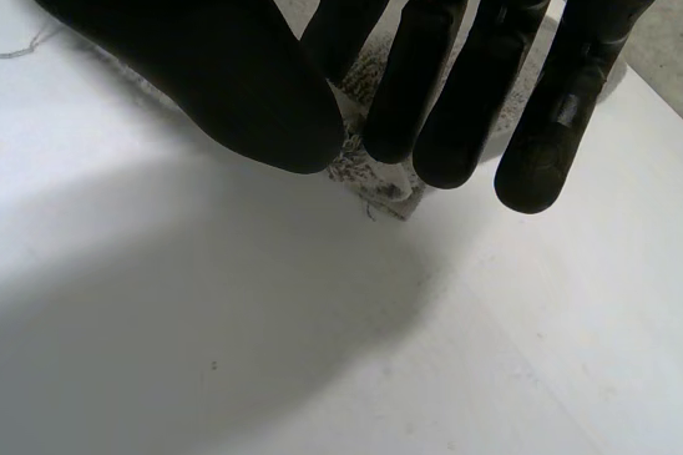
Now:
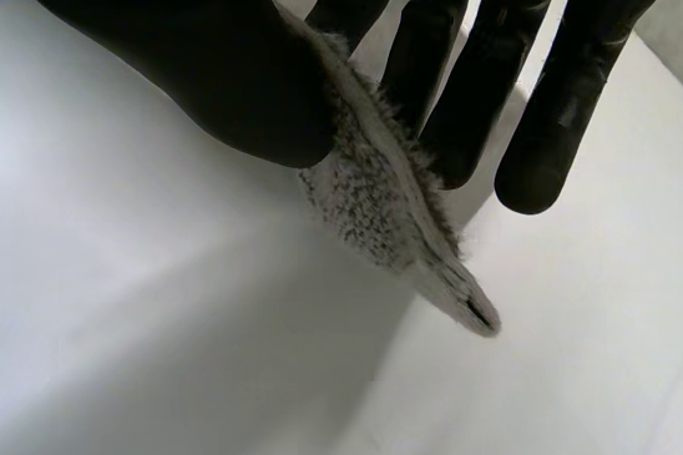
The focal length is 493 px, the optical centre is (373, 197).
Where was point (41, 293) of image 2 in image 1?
out of view
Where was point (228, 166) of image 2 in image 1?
[284, 352]
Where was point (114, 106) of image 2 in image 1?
[66, 237]
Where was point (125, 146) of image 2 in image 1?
[81, 325]
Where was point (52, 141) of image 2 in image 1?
out of view
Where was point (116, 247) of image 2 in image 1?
out of view
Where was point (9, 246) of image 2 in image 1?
out of view
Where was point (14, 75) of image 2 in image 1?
out of view
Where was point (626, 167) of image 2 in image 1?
out of view
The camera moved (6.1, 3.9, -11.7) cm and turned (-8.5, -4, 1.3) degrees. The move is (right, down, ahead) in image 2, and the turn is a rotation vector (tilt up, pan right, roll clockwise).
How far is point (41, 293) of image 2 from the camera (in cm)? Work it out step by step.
Match in image 1: out of view, so can't triangulate
Depth by eye: about 19.4 cm
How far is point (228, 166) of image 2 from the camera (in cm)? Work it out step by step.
Match in image 1: (284, 352)
Lens distortion: small
With the camera's turn undone = (284, 352) rotated by (8.5, 4, -1.3) degrees = (324, 275)
Shift in y = 275 - 166 = 109 px
Pixels from centre = 275 - 197 = 78 px
Depth = (focal length * move down - pixels from centre * move ahead) / shift = (493 * 3.9 - 78 * (-11.7)) / 109 = (1922.7 - (-912.6)) / 109 = 2835.3 / 109 = 26.0 cm
